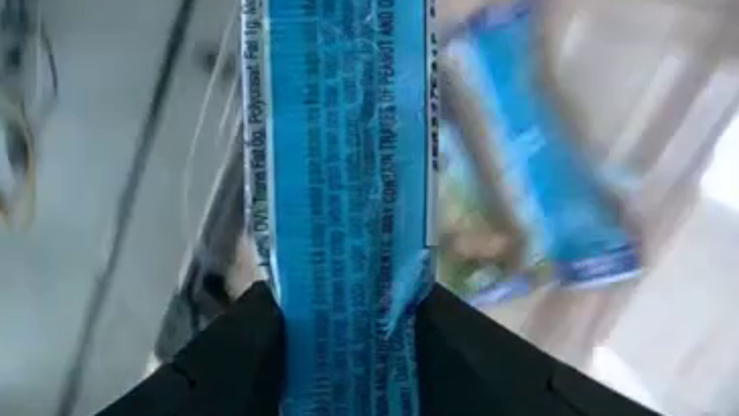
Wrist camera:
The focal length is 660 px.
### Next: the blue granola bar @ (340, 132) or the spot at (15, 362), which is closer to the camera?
blue granola bar @ (340, 132)

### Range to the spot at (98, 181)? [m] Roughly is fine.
2.5

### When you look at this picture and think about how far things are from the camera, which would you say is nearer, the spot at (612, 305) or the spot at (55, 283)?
spot at (612, 305)

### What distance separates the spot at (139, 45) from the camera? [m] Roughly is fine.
2.3

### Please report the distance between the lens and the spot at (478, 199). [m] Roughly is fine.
0.3

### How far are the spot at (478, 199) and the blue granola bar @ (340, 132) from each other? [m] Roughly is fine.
0.2

